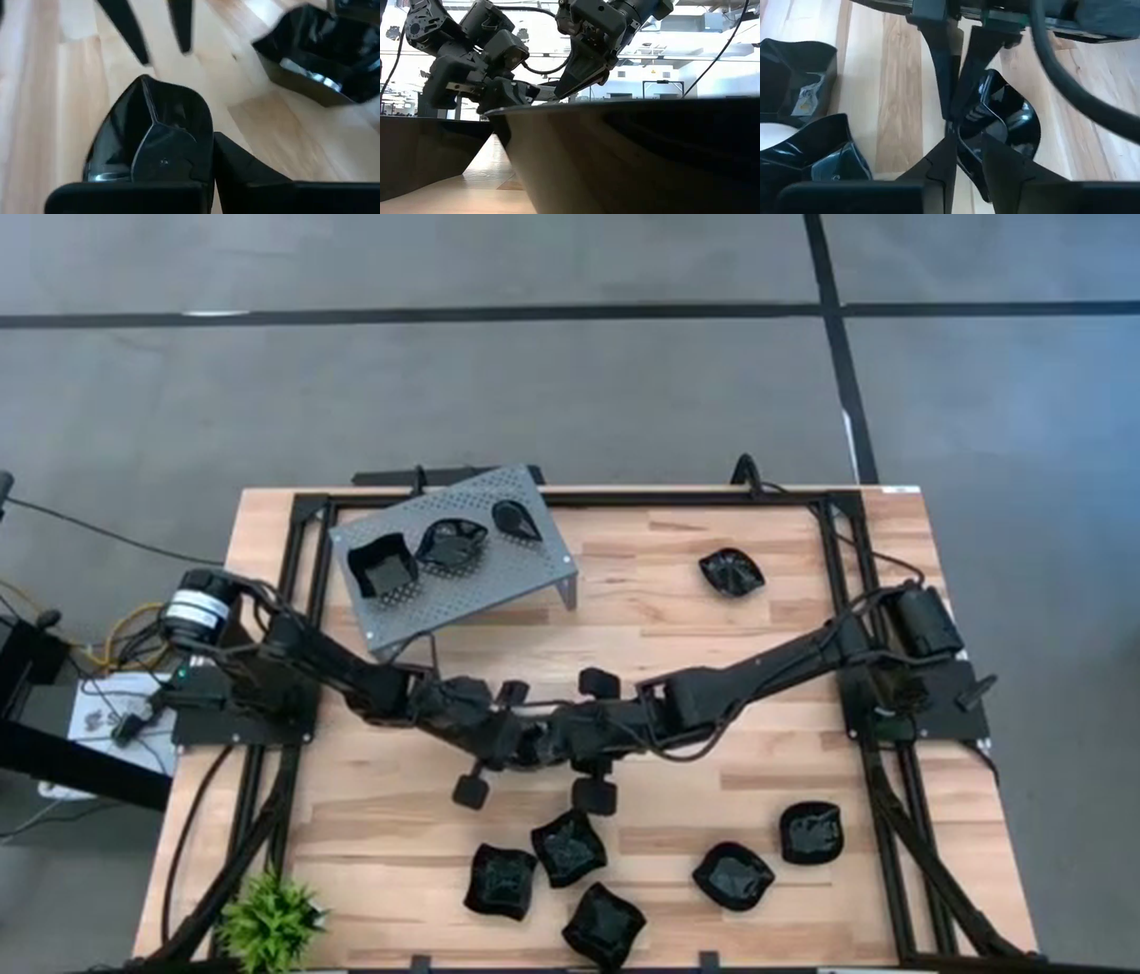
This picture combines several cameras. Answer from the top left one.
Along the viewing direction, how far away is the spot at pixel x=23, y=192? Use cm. 13.4 cm
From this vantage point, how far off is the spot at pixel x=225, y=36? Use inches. 8.5 in
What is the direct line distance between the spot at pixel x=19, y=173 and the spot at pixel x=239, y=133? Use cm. 15.7 cm
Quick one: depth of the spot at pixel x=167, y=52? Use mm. 206 mm
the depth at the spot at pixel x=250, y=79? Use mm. 179 mm
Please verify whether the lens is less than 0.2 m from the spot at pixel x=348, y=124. Yes
